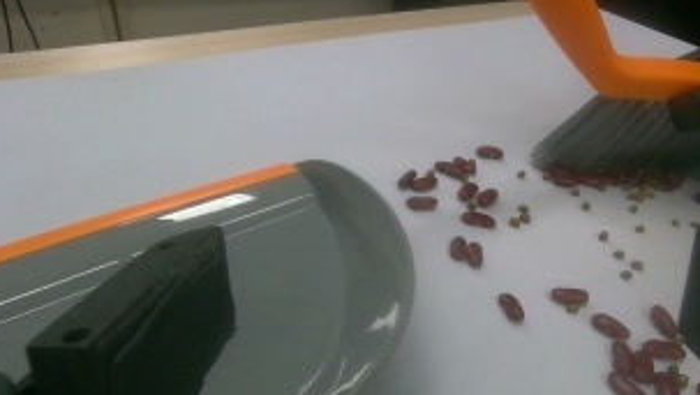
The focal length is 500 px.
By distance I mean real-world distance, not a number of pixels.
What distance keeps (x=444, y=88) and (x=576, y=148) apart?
0.120 meters

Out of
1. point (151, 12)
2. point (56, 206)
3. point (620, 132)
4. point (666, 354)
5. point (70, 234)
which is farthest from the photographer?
point (151, 12)

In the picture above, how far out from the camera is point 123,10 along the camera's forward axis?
4.462 feet

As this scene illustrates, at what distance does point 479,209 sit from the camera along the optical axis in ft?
0.853

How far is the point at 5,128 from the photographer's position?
287 mm

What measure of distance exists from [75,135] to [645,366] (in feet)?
0.983

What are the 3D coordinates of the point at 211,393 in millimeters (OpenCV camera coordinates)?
(-44, 64, 166)

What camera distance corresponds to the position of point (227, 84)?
352 mm

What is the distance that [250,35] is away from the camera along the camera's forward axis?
48.6 cm

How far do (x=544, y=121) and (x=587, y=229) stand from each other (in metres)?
0.123

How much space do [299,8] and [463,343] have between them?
5.107 ft

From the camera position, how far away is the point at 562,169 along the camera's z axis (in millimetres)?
293

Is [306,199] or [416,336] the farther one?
[306,199]

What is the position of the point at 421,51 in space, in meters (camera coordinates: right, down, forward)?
(0.063, -0.126, 0.434)

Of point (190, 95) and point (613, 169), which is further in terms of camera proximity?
point (190, 95)

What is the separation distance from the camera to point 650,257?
9.28 inches

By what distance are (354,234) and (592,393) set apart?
0.383 ft

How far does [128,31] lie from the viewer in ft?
4.570

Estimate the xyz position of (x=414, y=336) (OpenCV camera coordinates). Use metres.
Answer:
(0.025, 0.054, 0.191)

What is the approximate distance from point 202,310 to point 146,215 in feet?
0.541

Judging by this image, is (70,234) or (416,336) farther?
(70,234)

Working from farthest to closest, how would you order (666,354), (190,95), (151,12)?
1. (151,12)
2. (190,95)
3. (666,354)

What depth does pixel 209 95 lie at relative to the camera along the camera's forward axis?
338mm
